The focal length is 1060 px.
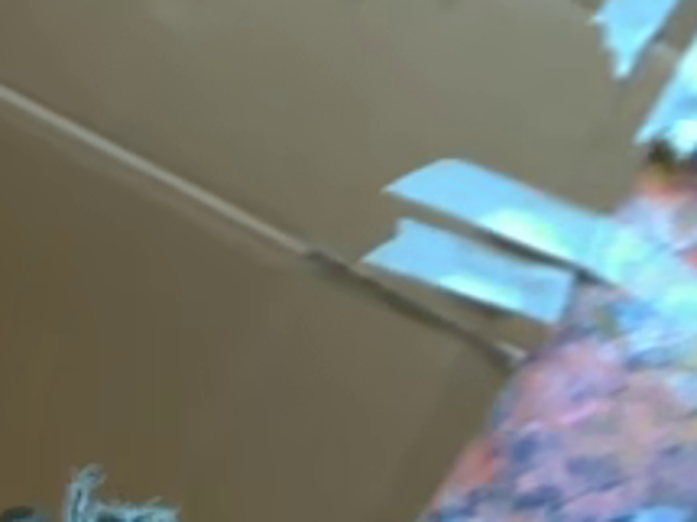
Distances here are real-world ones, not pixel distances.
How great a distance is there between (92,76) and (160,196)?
0.132m

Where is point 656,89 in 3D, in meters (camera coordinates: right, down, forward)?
(0.259, -0.152, 1.001)

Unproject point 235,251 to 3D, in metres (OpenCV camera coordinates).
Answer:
(-0.109, -0.009, 1.013)

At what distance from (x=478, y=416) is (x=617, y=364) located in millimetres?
132

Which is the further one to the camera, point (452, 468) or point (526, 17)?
point (452, 468)

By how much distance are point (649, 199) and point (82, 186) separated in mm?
513

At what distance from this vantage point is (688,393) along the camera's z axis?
1.068 meters

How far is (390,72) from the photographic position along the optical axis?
0.985m

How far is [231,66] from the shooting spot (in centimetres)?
97.7

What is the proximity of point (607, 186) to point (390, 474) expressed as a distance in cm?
33.4

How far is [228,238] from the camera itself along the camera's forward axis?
3.313 ft

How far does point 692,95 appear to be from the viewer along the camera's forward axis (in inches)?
39.50

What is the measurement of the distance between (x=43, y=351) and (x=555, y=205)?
0.501 meters

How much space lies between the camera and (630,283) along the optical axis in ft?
3.422

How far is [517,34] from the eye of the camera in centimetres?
98.5

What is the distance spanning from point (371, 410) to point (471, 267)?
0.165 meters

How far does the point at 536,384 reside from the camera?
106.1cm

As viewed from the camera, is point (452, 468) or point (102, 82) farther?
point (452, 468)

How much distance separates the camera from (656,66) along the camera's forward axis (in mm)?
997

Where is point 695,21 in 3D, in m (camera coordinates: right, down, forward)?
(0.289, -0.208, 0.991)
